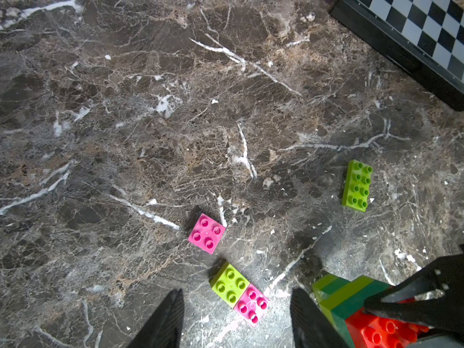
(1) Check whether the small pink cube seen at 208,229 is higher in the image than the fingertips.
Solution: Yes.
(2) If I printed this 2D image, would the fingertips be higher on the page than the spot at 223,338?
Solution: Yes.
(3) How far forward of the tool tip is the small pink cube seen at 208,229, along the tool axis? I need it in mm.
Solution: It's 121 mm.
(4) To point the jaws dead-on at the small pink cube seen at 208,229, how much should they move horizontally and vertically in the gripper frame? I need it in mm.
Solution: It's 27 mm to the left and 62 mm down in the gripper's frame.
